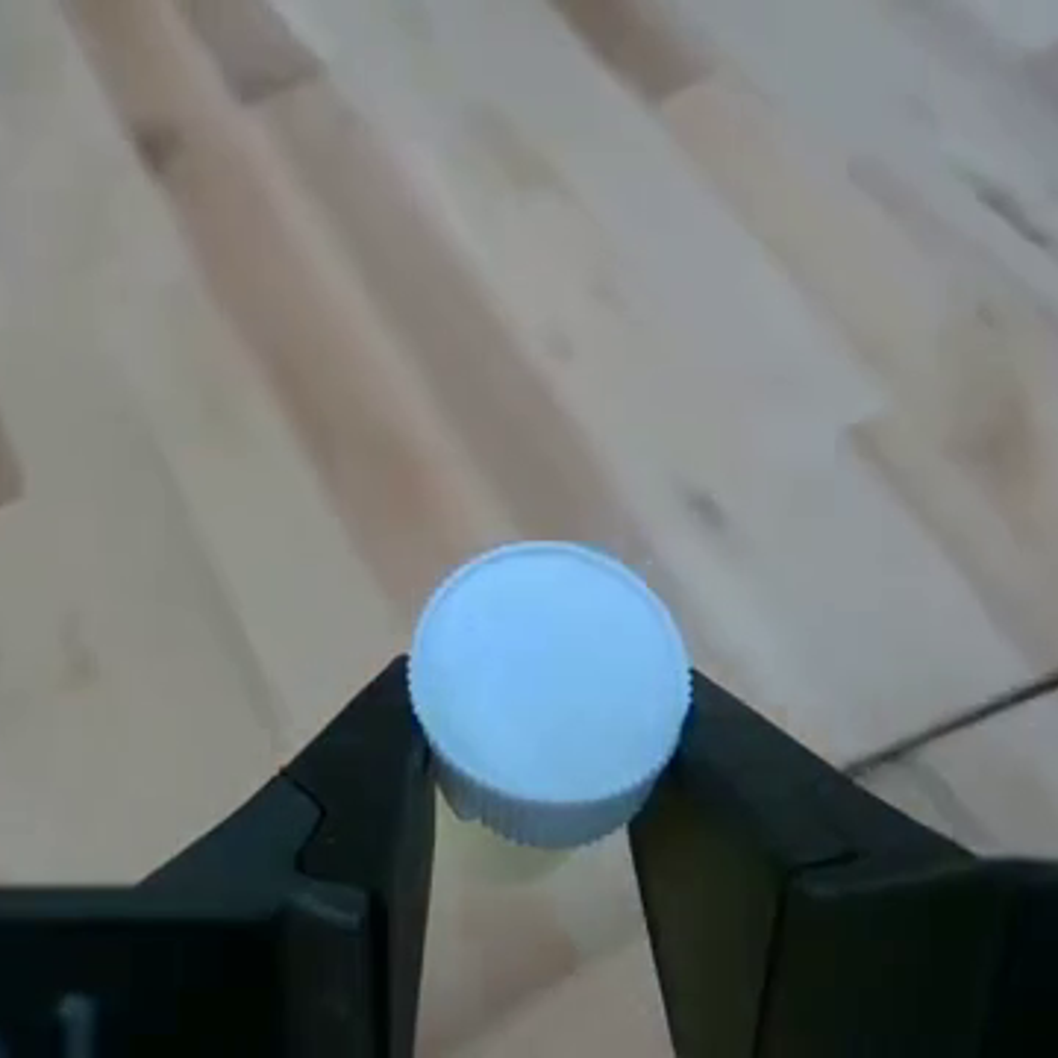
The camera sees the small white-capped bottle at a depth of 8 cm.
